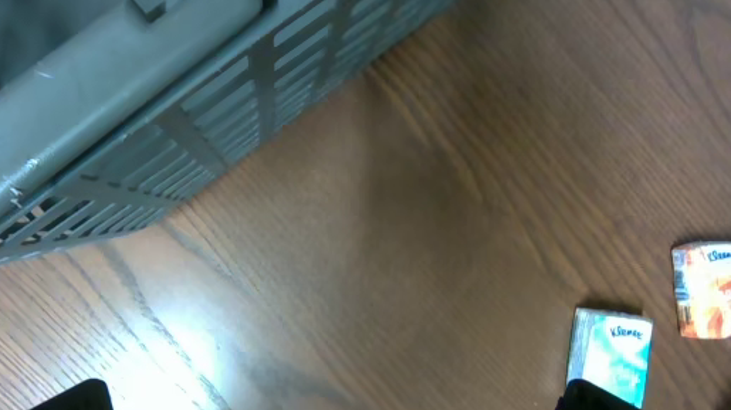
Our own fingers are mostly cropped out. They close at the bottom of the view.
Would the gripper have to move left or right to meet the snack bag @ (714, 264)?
Right.
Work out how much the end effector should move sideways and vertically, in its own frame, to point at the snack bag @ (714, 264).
29.8 cm to the right, 9.7 cm down.
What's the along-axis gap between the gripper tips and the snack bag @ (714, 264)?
About 24.2 cm.
